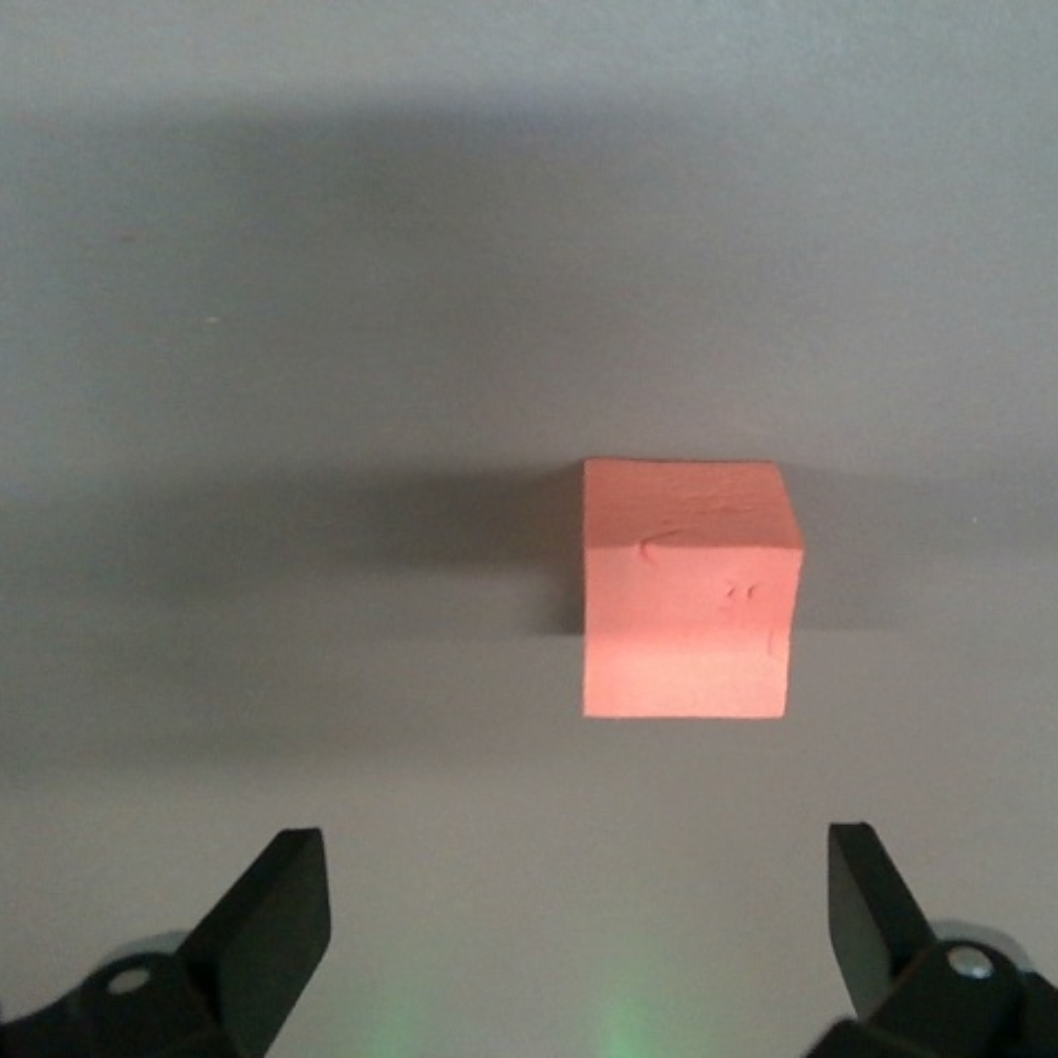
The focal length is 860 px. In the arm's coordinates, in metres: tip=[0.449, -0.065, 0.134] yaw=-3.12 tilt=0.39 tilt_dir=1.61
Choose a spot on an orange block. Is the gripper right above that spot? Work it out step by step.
Orange block: at (686, 589)
Going straight down, the gripper lands at: (591, 590)
Offset right in the picture: about 0.027 m
Offset up in the picture: about -0.001 m
Picture right, in the arm's axes = (cos(yaw), sin(yaw)) = (cos(-3.12), sin(-3.12)) = (-1.000, -0.022)
Picture up, in the arm's axes = (-sin(yaw), cos(yaw)) = (0.022, -1.000)
Move = offset right * picture right + offset up * picture up = 0.027 * (-1.000, -0.022) + (-0.001) * (0.022, -1.000) = (-0.027, 0.000) m
Target = tip + move = (0.449, -0.065) + (-0.027, 0.000) = (0.422, -0.065) m
Length of the move = sqrt((-0.027)^2 + 0.000^2) = 0.027 m
Lined up (within 0.02 m)? 0.027 >= 0.02, so no
